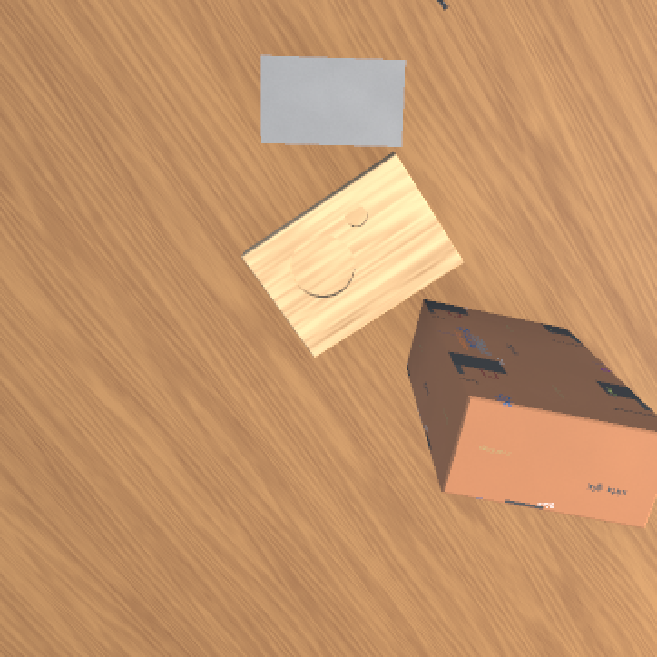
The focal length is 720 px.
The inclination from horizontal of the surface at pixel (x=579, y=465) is 0 degrees.
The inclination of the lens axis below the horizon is 72 degrees.
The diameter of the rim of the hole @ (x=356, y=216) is 1.1 cm.
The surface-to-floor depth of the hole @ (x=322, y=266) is 0.4 cm.
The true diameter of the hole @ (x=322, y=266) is 3.2 cm.
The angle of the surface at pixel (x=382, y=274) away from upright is 90 degrees.
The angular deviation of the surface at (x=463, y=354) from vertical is 0 degrees.
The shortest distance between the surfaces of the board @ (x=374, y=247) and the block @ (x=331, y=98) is 0.4 cm.
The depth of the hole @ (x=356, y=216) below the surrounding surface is 0.4 cm.
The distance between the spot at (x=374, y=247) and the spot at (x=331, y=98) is 7.5 cm.
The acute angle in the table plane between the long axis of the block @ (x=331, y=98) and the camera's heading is 90 degrees.
